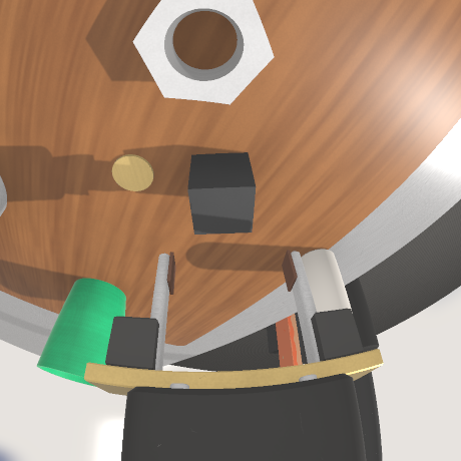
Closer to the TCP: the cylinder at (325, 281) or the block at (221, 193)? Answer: the block
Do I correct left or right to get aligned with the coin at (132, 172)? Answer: left
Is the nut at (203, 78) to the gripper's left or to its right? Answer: left
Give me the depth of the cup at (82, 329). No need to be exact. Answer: 16 cm
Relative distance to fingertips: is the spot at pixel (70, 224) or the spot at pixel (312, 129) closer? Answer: the spot at pixel (312, 129)
